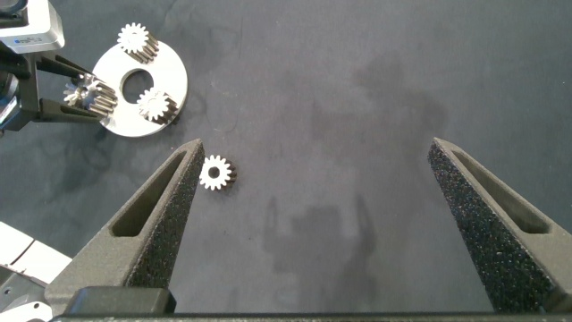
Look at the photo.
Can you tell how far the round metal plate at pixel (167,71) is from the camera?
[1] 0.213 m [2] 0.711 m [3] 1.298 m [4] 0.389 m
[4]
